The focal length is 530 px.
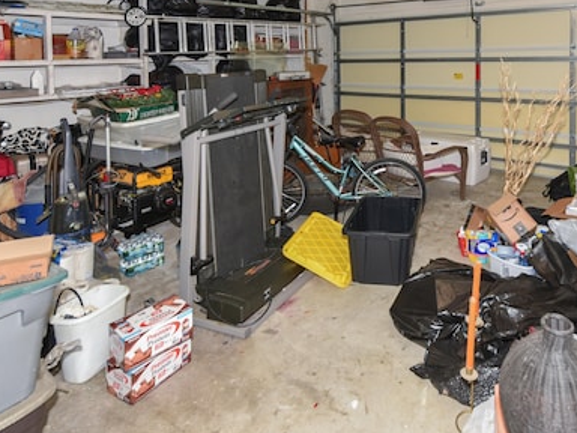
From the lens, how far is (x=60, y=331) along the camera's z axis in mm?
2535

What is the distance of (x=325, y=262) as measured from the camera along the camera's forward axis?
3.44 m

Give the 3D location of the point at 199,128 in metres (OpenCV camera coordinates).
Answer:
(-0.46, -0.46, 2.82)

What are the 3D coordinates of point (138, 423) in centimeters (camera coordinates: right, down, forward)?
(-59, 84, 233)

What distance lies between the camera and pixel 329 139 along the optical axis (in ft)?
16.7

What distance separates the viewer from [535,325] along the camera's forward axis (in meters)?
2.33

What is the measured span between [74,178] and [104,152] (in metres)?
0.57

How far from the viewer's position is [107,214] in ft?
12.5

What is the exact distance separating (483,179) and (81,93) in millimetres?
4391

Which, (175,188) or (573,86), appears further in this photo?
(573,86)

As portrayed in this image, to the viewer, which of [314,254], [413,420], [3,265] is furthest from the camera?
[314,254]

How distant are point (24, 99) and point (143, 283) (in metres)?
2.24

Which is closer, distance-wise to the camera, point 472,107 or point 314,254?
point 314,254

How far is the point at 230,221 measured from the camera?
10.6 feet

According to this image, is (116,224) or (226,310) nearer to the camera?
(226,310)

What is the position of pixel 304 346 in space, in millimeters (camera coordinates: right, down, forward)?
(93, 669, 2797)

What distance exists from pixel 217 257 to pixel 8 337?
5.16ft

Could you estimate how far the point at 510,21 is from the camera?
6.05 metres

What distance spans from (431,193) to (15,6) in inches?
168

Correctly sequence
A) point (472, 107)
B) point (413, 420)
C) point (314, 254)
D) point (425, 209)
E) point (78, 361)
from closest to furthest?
point (413, 420), point (78, 361), point (314, 254), point (425, 209), point (472, 107)

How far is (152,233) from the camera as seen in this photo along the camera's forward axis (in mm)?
4075

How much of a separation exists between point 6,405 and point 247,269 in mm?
1718

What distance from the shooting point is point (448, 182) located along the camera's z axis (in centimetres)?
612
